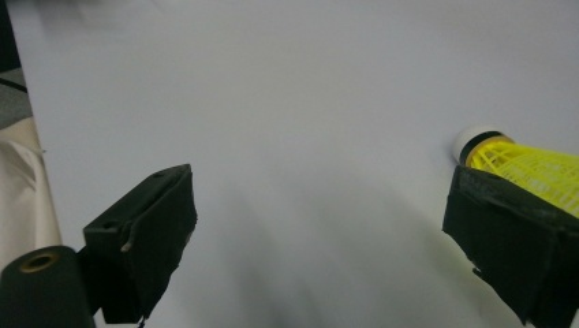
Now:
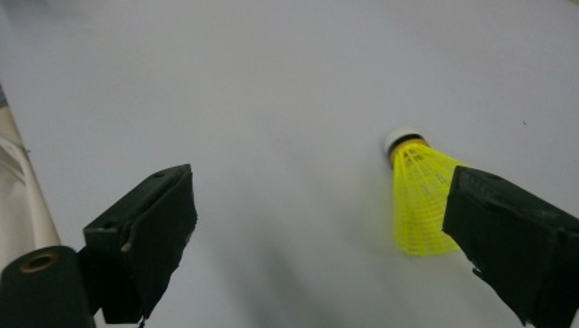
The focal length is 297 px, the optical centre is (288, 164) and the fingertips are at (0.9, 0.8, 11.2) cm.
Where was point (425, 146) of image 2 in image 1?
[511, 144]
